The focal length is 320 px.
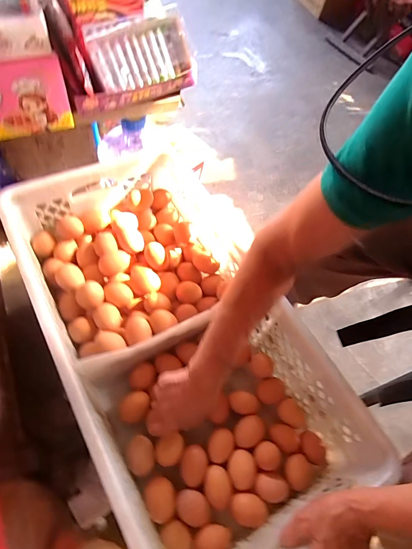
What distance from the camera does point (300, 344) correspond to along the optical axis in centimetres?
47.7

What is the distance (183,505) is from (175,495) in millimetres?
18

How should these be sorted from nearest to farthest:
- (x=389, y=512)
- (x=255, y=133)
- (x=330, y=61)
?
1. (x=389, y=512)
2. (x=255, y=133)
3. (x=330, y=61)

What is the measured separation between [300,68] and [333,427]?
1.44 meters

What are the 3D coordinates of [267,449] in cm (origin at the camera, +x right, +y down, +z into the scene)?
(9.7, 28.1, 48.6)

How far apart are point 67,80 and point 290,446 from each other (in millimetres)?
668

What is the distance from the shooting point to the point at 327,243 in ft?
1.05

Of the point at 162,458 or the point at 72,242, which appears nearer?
the point at 162,458

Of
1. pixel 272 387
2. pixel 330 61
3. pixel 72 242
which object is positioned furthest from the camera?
pixel 330 61

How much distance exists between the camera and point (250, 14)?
1.57 metres

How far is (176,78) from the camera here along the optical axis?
58.3 centimetres

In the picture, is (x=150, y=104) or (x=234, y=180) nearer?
(x=150, y=104)

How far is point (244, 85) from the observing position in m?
1.32

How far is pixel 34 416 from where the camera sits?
69.2 cm

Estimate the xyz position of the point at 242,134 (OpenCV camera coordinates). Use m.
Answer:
(0.134, -0.507, 1.218)

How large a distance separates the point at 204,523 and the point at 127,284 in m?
0.39

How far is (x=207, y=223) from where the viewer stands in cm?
95.1

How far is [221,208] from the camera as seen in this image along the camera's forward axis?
1006mm

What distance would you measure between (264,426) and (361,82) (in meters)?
1.31

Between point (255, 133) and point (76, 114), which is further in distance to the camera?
point (255, 133)

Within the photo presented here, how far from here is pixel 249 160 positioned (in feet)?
3.77

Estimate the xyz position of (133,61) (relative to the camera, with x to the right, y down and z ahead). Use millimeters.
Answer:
(-122, -356, 569)

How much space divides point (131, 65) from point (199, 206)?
17.84 inches
